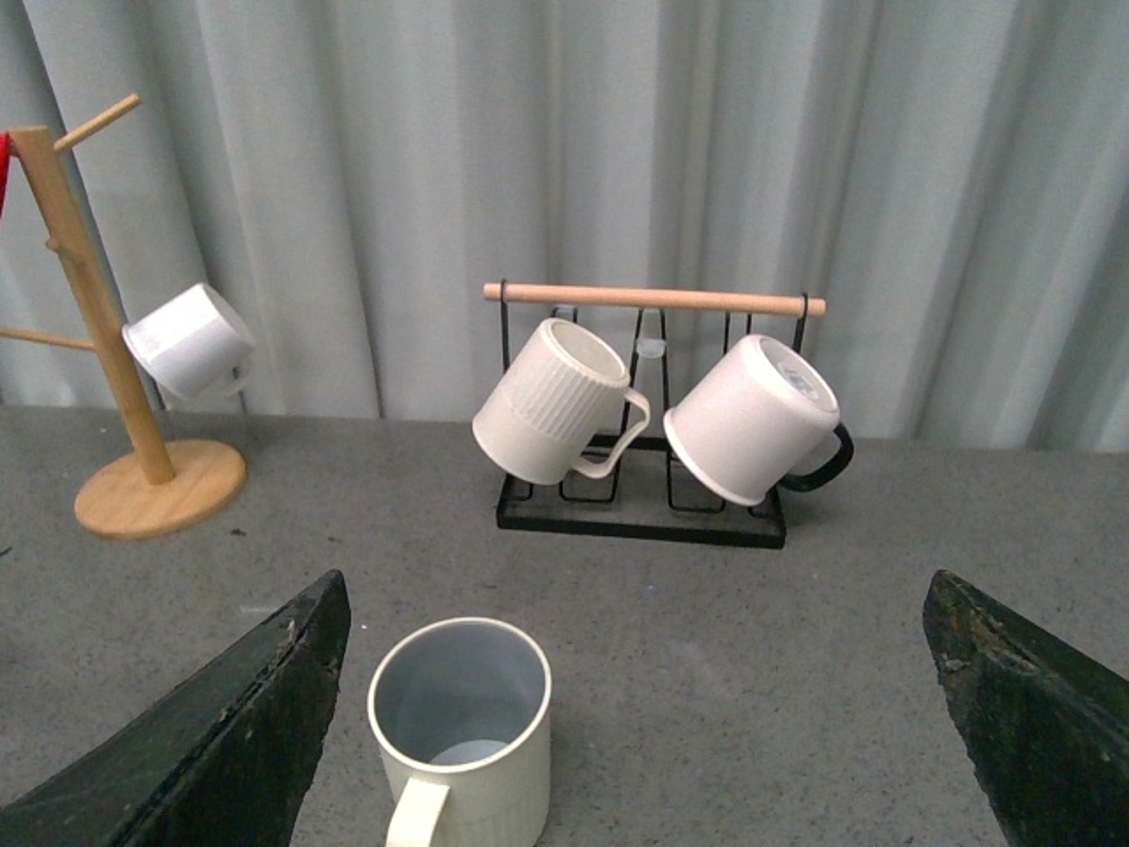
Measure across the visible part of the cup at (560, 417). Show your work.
True span ≈ 11.4 cm
Edge pixels: (516, 477), (612, 350)
Span in pixels = sqrt((612 - 516)^2 + (477 - 350)^2) = 159 px
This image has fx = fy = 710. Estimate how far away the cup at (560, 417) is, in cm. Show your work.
Distance from the camera = focal length * true span / span in pixels = 710 * 11.4 / 159 = 50.9 cm
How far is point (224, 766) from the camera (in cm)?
6.9
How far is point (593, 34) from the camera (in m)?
0.53
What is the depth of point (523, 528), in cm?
55.9
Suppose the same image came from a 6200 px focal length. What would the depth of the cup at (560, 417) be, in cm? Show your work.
Distance from the camera = focal length * true span / span in pixels = 6200 * 11.4 / 159 = 444.5 cm
